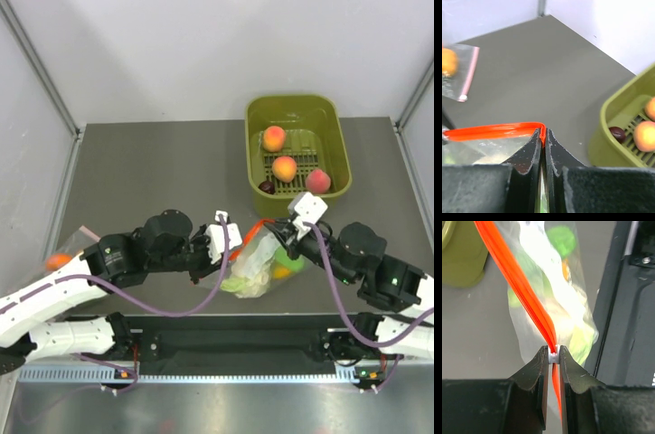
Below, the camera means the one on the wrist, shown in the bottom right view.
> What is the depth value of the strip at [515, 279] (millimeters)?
114 mm
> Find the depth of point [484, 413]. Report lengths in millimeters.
31 mm
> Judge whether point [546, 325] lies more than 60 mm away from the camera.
yes
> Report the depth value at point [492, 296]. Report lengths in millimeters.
421 mm
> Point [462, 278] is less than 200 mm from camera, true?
no
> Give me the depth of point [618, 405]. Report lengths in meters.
0.031 m
